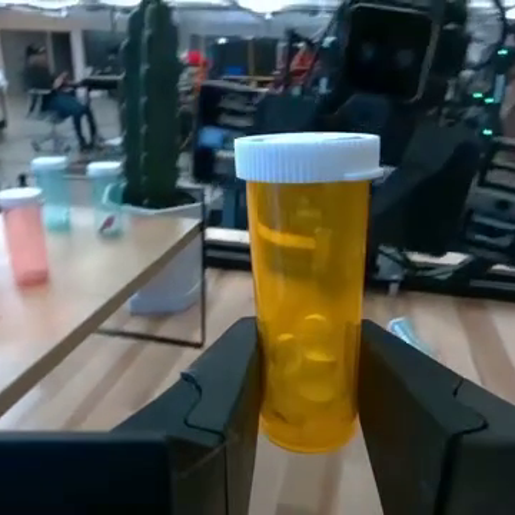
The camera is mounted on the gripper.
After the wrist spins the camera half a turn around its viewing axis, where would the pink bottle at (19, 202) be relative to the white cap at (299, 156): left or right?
Right.

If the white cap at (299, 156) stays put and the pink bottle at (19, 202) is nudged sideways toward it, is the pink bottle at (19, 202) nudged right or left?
Right.

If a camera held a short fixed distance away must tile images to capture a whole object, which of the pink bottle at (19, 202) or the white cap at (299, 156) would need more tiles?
The pink bottle.

